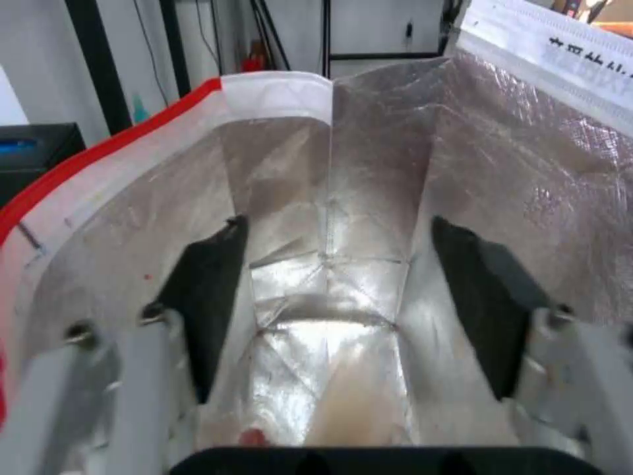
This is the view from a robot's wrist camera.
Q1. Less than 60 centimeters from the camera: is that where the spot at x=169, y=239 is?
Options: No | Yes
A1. Yes

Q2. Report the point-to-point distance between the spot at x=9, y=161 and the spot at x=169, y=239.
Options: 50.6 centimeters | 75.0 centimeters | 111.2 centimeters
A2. 50.6 centimeters

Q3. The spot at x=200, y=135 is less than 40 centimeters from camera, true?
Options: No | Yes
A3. Yes

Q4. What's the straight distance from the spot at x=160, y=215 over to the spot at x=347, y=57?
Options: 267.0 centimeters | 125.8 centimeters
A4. 267.0 centimeters

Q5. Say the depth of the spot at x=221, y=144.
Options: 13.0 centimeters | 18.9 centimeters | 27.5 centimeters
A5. 27.5 centimeters

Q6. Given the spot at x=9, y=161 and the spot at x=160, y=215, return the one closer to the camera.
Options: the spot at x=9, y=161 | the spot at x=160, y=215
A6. the spot at x=160, y=215

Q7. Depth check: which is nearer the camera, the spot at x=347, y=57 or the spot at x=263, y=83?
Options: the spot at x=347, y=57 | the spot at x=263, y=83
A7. the spot at x=263, y=83

